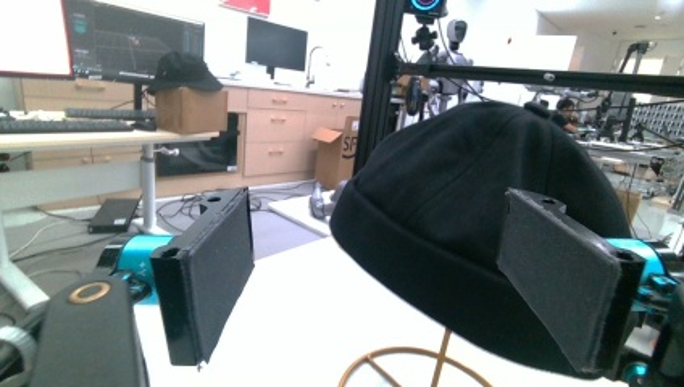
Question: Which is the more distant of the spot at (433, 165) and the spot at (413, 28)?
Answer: spot at (413, 28)

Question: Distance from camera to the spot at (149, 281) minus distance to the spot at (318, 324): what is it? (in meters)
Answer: -0.31

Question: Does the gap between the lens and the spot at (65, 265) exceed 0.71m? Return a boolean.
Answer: true

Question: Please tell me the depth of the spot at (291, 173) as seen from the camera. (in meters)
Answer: 3.20

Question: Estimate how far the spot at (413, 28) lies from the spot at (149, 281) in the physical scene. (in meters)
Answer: 1.31

